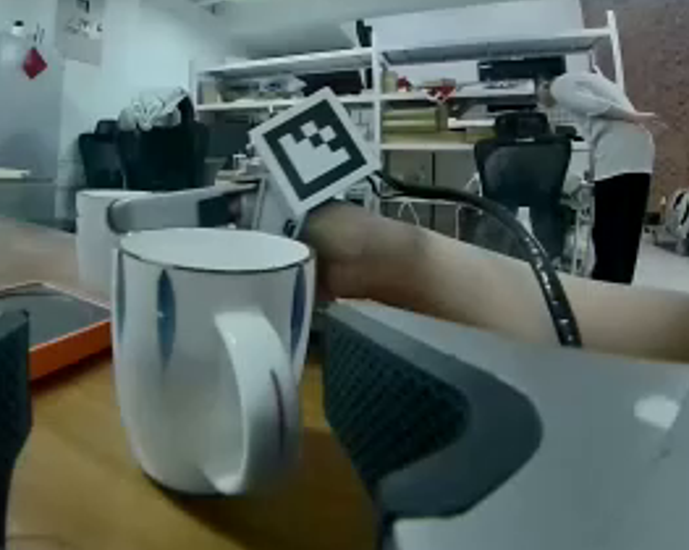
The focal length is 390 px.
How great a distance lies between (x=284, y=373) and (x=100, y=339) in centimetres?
16.2

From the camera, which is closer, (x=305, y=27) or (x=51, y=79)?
(x=51, y=79)

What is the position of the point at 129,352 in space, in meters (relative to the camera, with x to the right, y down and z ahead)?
(-0.078, 0.035, 0.144)

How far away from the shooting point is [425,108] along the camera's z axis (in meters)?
2.609

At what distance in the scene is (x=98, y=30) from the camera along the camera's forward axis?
2.255 m

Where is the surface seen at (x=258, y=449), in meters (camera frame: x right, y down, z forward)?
(-0.023, 0.054, 0.125)

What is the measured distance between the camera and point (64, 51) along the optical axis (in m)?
2.016

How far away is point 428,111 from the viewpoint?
259.2 cm

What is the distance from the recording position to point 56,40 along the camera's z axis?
6.317 feet

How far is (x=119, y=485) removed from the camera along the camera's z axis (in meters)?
0.148

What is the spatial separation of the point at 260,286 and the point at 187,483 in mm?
86

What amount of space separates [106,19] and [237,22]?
1.819 meters

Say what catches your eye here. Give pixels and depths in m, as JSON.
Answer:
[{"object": "plain cup", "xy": [216, 354], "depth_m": 0.137}, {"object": "orange-rimmed dark tray", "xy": [48, 312], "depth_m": 0.228}]

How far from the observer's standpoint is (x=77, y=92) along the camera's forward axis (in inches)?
88.04

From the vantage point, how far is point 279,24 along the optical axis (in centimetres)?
372.3

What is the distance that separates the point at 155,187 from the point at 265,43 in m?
2.992

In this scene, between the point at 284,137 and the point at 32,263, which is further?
the point at 32,263

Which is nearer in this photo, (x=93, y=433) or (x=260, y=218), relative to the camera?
(x=93, y=433)
